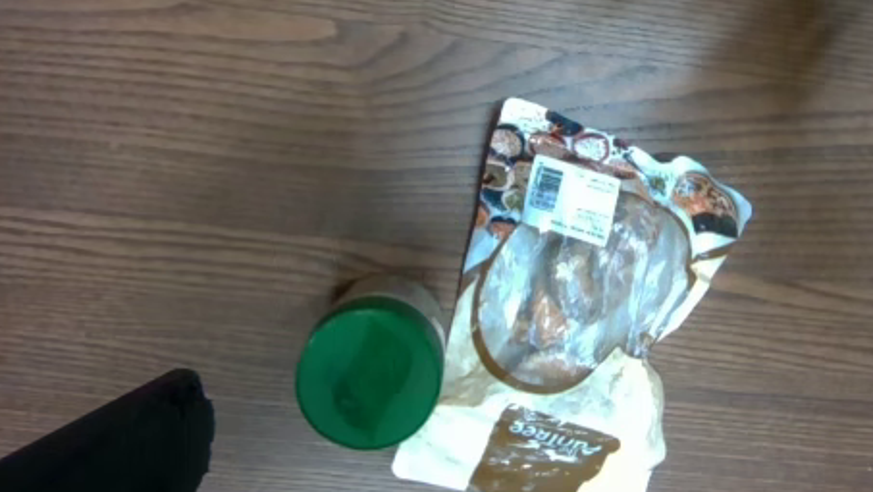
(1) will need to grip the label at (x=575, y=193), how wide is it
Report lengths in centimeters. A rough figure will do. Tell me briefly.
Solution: The label at (x=575, y=193) is roughly 5 cm across.
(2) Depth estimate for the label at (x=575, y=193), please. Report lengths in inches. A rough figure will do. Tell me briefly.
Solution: The range from the camera to the label at (x=575, y=193) is 13 in.
